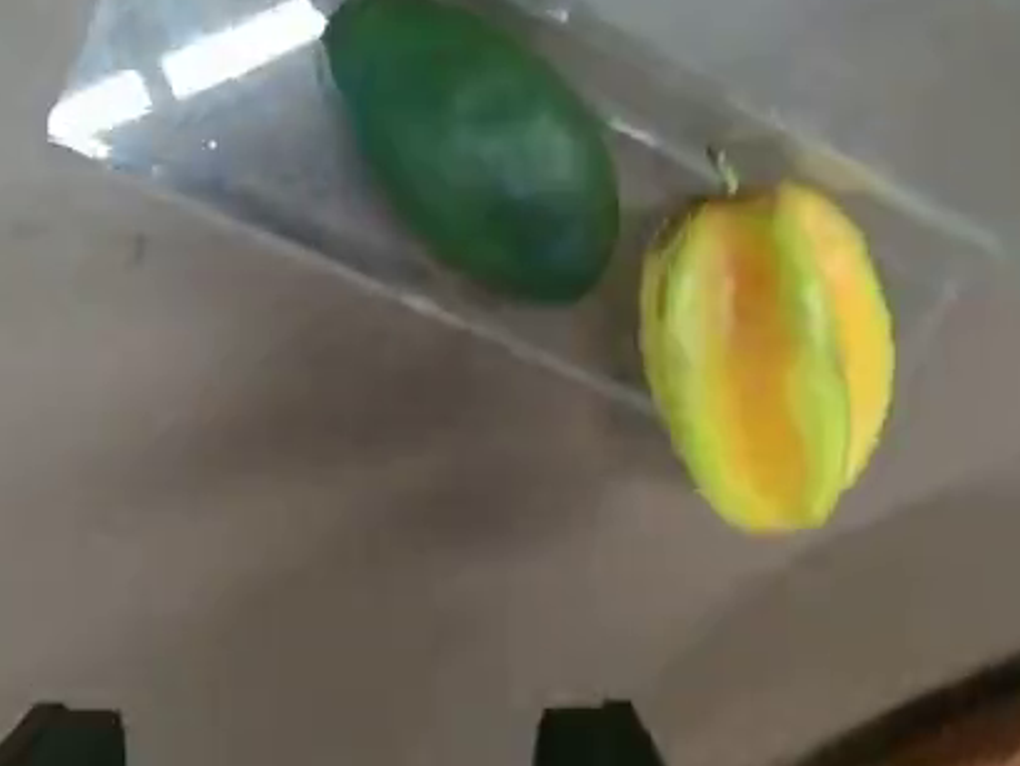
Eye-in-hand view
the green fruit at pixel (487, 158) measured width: 5.3 cm
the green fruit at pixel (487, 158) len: 9.6 cm
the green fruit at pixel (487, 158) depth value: 23.6 cm
